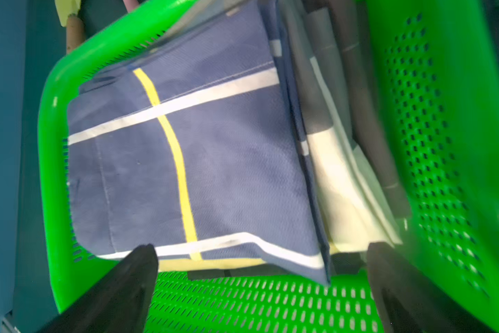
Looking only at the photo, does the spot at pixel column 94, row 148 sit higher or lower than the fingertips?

Higher.

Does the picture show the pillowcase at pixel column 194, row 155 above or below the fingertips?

Above.

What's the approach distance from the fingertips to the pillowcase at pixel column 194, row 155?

Approx. 8.0 centimeters.

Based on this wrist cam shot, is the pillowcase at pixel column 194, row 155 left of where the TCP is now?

Yes

